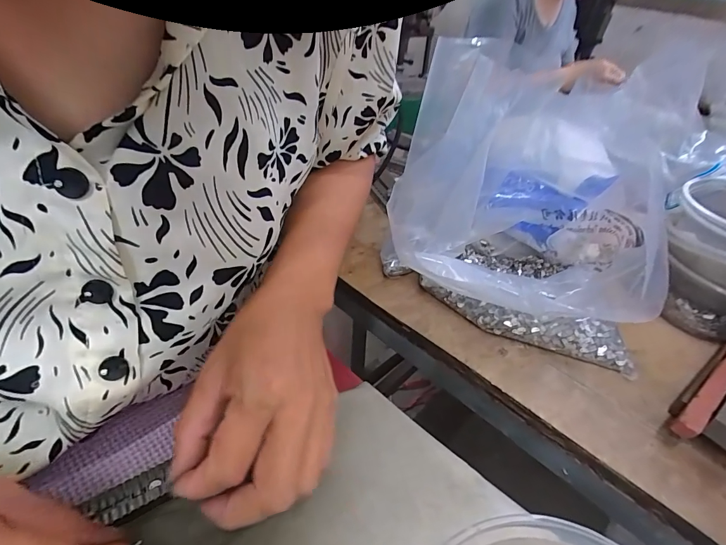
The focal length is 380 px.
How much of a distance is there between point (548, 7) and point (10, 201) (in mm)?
1202

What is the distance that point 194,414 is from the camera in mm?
196

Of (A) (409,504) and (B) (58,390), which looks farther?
(A) (409,504)

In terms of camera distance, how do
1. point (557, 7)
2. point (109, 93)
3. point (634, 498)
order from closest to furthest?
point (109, 93)
point (634, 498)
point (557, 7)

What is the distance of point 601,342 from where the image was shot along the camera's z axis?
29.4cm

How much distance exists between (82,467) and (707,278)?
1.524 feet

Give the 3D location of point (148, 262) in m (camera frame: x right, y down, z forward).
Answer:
(-0.101, -0.005, 0.177)

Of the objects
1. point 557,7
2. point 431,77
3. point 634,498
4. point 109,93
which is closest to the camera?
point 109,93

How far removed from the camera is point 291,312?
22.1cm

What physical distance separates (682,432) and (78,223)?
1.149 feet

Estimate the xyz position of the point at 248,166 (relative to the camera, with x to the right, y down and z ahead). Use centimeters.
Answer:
(-5.7, -5.3, 18.7)

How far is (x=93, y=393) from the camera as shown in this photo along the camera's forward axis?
18.3cm

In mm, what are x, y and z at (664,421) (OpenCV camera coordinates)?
(211, 104, 263)

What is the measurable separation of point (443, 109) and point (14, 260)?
0.266m

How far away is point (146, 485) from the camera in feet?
0.674

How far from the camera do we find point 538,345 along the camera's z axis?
30.3 centimetres

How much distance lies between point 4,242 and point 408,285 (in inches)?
10.78

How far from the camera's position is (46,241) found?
15.8 cm

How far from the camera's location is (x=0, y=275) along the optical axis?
157 millimetres

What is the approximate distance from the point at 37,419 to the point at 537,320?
0.316 meters

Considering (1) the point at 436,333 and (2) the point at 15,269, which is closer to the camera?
(2) the point at 15,269

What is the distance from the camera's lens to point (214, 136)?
170 mm

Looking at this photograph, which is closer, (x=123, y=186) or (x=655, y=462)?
(x=123, y=186)
